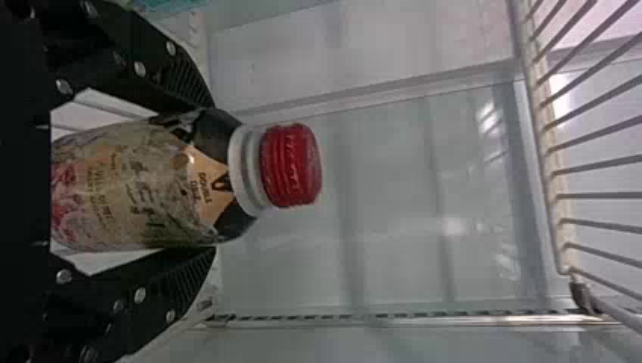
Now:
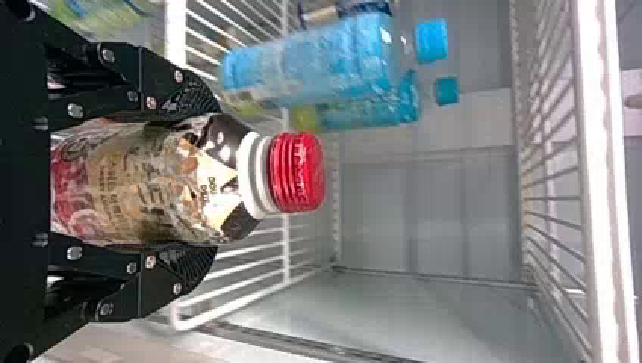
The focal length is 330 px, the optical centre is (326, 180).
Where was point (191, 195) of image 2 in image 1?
moved
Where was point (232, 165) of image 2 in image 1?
moved
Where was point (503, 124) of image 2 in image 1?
[491, 25]
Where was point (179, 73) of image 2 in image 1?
moved
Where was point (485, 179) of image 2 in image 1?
[467, 126]
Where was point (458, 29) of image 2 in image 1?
out of view
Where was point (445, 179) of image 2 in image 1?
[400, 134]
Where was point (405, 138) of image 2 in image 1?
[323, 68]
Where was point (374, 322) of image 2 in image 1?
out of view
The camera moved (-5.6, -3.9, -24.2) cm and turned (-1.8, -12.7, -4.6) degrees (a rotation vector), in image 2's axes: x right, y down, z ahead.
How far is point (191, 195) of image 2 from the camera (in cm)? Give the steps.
Same point in image 1: it moved, so can't triangulate
Depth ≈ 14.2 cm
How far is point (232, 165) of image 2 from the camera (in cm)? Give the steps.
Same point in image 1: it moved, so can't triangulate
Depth ≈ 14.5 cm
